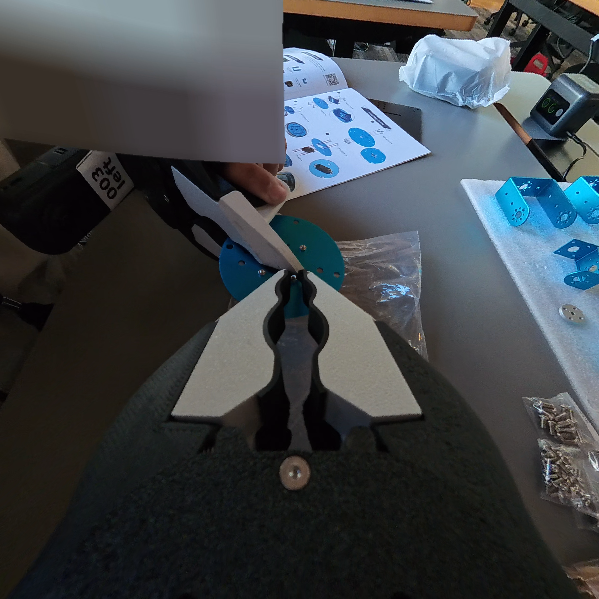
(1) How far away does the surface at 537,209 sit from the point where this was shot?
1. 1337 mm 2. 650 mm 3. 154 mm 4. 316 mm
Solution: 4. 316 mm
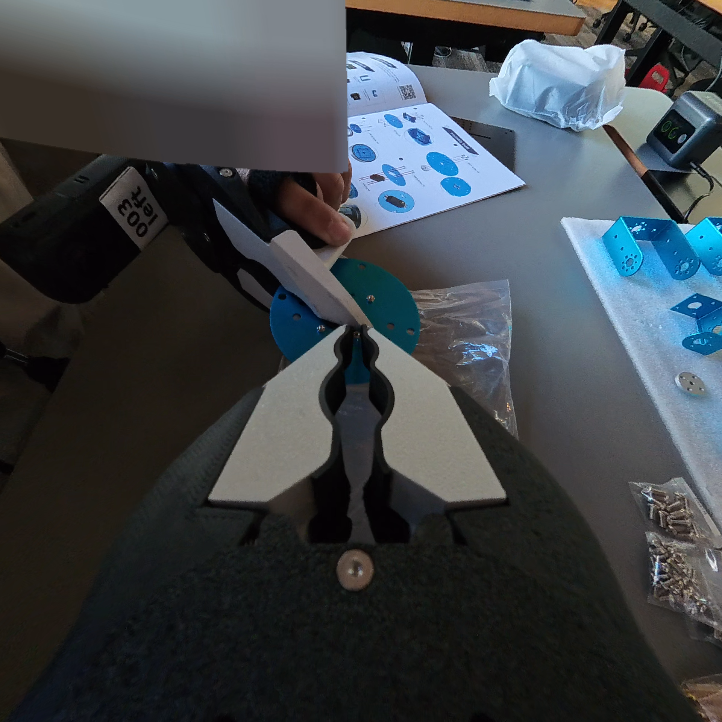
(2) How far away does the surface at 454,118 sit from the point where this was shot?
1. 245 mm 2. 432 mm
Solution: 2. 432 mm
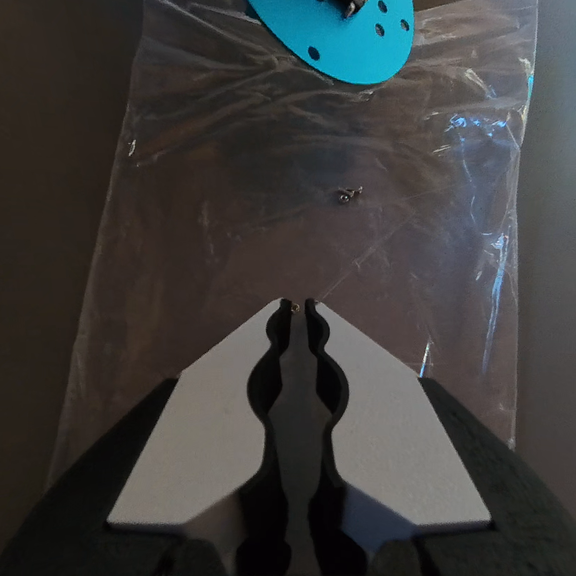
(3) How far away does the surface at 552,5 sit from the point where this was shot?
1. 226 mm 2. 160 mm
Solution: 1. 226 mm
